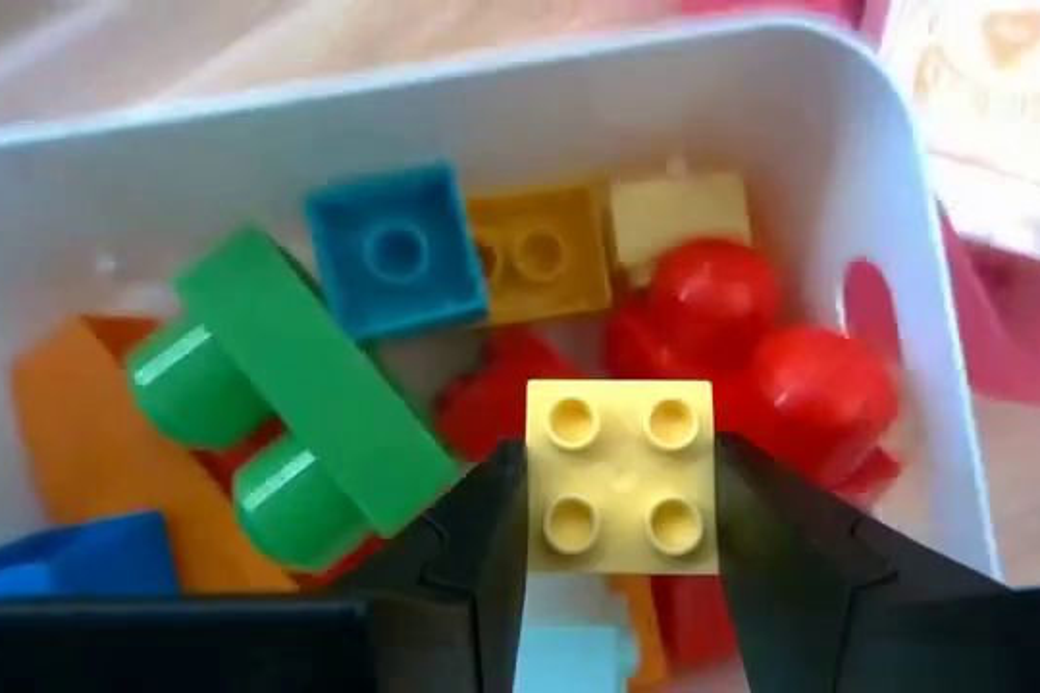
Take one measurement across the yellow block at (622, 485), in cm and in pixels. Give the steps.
True size ~ 3.1 cm
Edge pixels: (622, 380), (622, 574)
Apparent size = 574 - 380 = 194 px
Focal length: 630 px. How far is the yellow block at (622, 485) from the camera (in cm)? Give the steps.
Depth = focal length * true size / apparent size = 630 * 3.1 / 194 = 10.1 cm
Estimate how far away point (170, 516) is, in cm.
14.1
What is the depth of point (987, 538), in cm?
10.1
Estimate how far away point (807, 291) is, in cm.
14.2
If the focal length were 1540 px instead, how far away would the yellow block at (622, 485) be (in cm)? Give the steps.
Depth = focal length * true size / apparent size = 1540 * 3.1 / 194 = 24.6 cm
